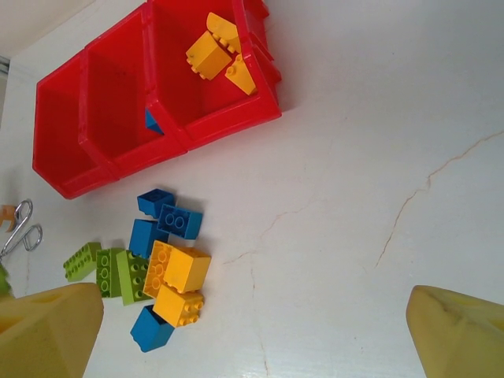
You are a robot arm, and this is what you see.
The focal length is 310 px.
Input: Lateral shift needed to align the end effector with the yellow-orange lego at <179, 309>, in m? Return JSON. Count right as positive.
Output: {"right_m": -0.077}
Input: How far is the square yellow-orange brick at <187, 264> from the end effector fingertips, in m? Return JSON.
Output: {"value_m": 0.245}
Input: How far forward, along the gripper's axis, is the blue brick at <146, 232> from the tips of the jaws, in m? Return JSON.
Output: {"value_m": 0.232}
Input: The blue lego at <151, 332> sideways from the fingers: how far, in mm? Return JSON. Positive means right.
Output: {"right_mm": -111}
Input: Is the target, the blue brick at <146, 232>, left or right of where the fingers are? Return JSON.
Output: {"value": "left"}
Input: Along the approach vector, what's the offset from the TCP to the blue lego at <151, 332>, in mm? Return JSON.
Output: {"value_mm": 159}
